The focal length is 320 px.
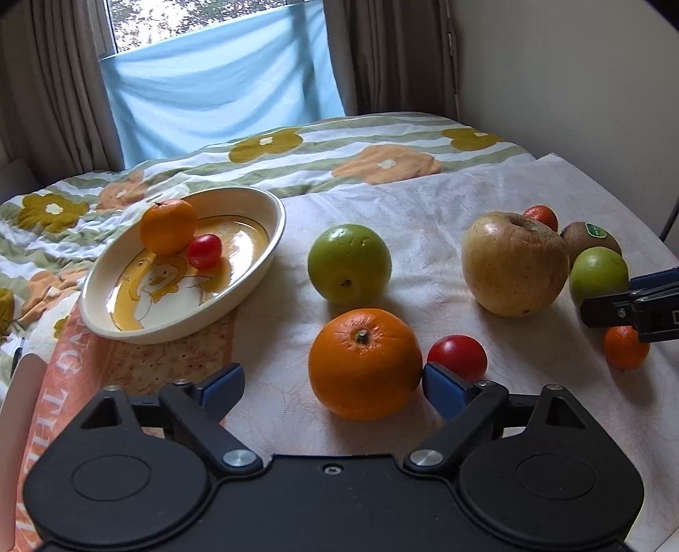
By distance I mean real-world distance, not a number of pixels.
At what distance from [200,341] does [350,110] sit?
146.4 cm

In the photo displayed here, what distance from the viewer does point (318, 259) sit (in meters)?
0.19

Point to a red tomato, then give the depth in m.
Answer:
[456, 357], 0.151 m

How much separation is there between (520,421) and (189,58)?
1.66 metres

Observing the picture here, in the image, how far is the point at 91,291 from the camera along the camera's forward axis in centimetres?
22.5

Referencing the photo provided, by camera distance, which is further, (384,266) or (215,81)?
(215,81)

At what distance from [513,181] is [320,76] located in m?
1.36

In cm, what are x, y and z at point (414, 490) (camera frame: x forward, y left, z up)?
(5.3, -1.6, -3.9)

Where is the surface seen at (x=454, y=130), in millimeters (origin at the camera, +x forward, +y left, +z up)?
(963, -437, 589)

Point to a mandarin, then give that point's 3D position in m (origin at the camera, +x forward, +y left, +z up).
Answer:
(170,225), at (0.257, 0.148, 0.063)

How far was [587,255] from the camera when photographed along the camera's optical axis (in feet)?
0.55

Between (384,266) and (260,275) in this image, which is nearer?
(384,266)

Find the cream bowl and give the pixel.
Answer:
[263,263]

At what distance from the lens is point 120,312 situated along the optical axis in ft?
0.75

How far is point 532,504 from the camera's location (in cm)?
4.0

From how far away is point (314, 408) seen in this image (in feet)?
0.55

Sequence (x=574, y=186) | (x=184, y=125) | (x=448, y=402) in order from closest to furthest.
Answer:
(x=448, y=402) → (x=574, y=186) → (x=184, y=125)

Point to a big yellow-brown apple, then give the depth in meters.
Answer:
(514, 263), 0.155 meters

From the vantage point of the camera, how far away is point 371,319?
14.9cm

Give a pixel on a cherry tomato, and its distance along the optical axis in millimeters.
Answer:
(205, 251), 243 millimeters

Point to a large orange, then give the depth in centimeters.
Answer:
(365,363), 13.5 centimeters

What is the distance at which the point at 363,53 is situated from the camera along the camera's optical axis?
3.636 ft

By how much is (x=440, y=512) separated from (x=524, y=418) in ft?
0.19
